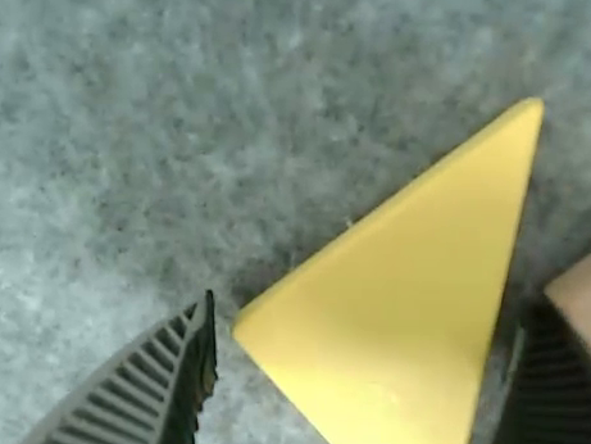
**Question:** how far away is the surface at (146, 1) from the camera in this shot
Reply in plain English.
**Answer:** The distance between the lens and the surface at (146, 1) is 12.0 cm.

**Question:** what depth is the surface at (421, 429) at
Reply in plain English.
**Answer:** Seen from the camera, the surface at (421, 429) lies at a depth of 13.5 cm.

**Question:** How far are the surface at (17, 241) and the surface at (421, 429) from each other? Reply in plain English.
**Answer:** Straight-line distance, the surface at (17, 241) to the surface at (421, 429): 10.8 cm.

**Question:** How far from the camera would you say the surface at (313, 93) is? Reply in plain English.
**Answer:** The surface at (313, 93) sits 12.4 cm from the camera.

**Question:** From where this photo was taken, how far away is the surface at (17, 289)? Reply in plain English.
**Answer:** The distance from the camera to the surface at (17, 289) is 14.5 cm.

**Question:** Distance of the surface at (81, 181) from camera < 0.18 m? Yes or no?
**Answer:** yes

